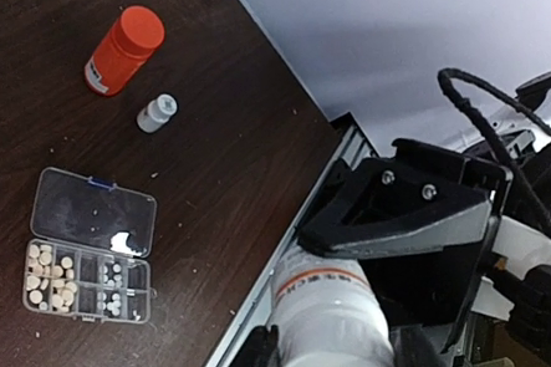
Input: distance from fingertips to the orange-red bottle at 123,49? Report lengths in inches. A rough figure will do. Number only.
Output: 15
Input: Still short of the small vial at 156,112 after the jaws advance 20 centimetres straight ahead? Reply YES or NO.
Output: YES
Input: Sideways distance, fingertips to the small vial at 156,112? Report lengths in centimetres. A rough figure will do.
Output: 20 to the left
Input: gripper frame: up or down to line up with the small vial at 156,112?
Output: down
